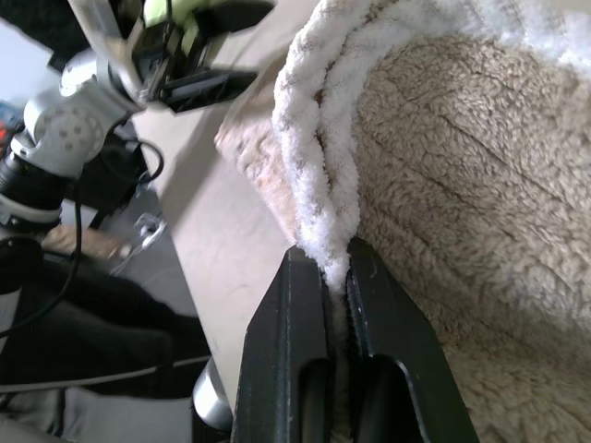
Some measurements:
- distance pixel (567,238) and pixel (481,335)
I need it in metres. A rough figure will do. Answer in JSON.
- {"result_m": 0.03}
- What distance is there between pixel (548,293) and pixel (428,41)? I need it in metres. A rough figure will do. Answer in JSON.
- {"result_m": 0.07}
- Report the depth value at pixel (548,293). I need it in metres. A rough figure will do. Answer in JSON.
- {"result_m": 0.07}
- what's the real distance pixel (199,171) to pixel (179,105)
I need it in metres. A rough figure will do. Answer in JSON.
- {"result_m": 0.09}
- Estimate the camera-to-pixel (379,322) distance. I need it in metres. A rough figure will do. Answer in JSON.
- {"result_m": 0.06}
